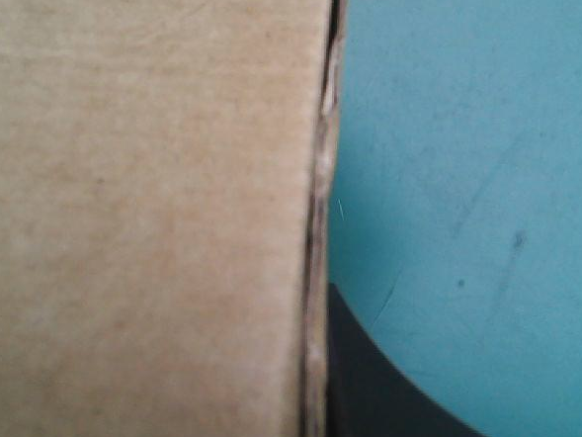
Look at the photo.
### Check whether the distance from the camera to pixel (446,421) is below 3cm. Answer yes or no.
No.

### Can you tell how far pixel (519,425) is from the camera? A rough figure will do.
Around 27cm.

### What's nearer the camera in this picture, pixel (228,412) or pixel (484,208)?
Pixel (228,412).

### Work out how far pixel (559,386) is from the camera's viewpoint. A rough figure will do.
Around 26cm.

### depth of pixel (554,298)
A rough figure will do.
Around 26cm.

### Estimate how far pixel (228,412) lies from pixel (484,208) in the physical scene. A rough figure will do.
Around 22cm.

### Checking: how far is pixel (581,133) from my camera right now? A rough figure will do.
Around 25cm.

